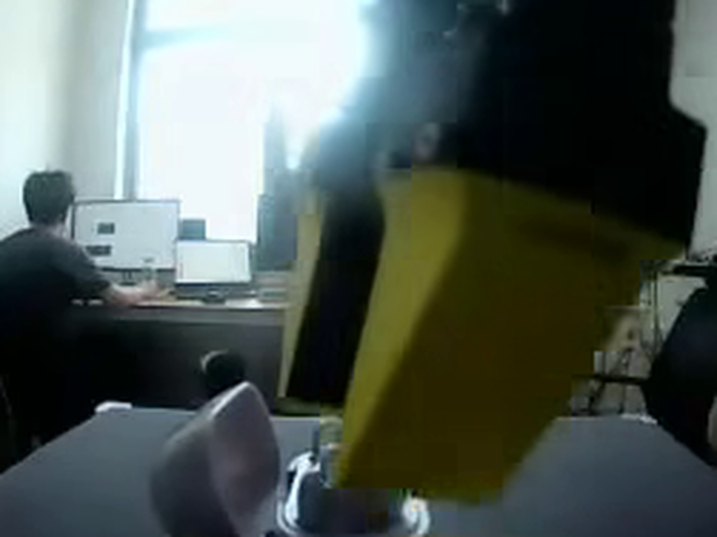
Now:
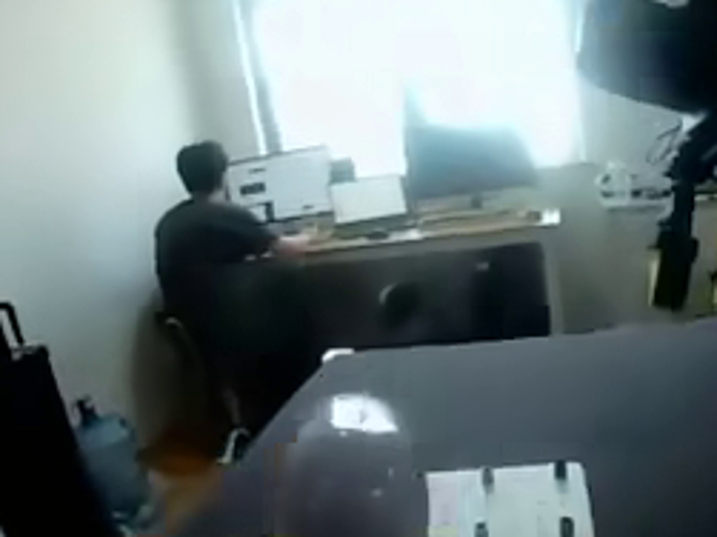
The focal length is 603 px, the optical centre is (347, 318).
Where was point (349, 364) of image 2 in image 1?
[126, 423]
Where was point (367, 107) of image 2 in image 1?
[230, 170]
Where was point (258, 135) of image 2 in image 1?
[117, 178]
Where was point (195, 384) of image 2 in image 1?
[7, 426]
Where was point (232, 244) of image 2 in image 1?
[63, 284]
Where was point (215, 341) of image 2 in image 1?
[27, 383]
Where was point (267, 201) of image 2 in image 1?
[107, 246]
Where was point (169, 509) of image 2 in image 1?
out of view
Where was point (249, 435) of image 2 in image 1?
hidden
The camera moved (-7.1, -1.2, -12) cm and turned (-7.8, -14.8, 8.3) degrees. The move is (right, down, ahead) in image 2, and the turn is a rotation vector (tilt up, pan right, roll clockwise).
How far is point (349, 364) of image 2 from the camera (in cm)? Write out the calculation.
In image 1: (126, 423)
Lens distortion: too large to triangulate
Depth ≈ 85.2 cm
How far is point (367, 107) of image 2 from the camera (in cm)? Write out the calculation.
In image 1: (230, 170)
Lens distortion: too large to triangulate
Depth ≈ 300.1 cm
